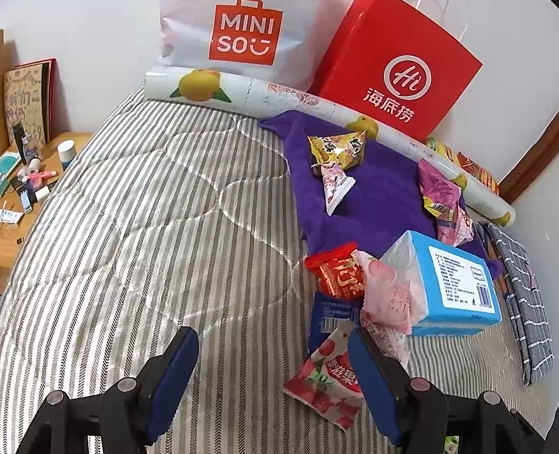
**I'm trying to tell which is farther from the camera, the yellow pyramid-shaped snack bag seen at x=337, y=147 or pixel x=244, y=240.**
The yellow pyramid-shaped snack bag seen at x=337, y=147

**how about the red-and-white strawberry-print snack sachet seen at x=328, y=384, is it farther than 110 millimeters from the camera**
Yes

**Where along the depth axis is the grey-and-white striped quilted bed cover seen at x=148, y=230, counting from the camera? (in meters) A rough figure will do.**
0.21 meters

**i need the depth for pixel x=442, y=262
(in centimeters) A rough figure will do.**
22 centimeters

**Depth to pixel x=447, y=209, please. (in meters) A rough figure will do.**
0.33 meters

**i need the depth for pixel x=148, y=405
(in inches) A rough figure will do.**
2 inches

